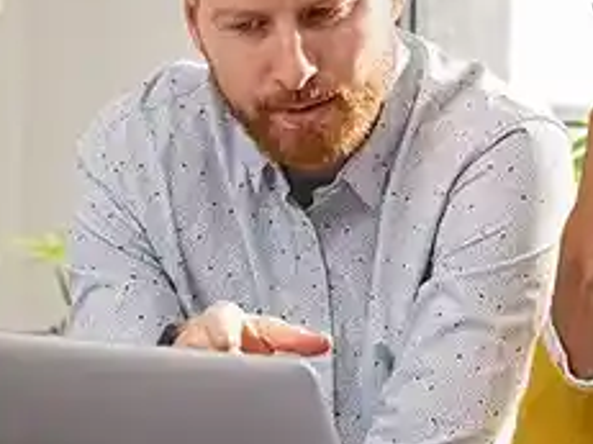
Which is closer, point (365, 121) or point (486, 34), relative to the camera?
point (365, 121)

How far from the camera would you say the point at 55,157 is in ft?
11.9

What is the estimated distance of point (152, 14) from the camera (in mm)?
3474

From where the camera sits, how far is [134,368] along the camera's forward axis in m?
1.55

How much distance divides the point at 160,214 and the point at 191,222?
0.03m

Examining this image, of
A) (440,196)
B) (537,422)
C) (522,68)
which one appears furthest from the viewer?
(522,68)

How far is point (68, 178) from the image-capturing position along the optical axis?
363 cm

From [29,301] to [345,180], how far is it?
146 centimetres

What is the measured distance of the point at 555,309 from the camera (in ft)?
6.00

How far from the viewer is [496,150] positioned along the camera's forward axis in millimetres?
2214

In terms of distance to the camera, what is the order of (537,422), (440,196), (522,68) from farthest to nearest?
(522,68) → (440,196) → (537,422)

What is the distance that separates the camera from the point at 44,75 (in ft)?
11.9

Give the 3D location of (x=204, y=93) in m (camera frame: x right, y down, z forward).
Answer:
(-0.09, -0.13, 2.41)

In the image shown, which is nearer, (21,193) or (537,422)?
(537,422)

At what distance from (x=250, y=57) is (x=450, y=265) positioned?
26 centimetres

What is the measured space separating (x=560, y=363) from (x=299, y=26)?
0.49 m

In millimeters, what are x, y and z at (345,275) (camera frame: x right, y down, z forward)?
(46, 50, 2296)

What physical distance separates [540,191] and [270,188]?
11.0 inches

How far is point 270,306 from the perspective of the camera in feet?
7.65

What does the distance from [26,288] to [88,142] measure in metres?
1.24

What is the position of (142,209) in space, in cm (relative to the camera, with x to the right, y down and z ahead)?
(-15, -1, 237)

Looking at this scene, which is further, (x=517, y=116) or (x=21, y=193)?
(x=21, y=193)

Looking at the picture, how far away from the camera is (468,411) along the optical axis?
206cm
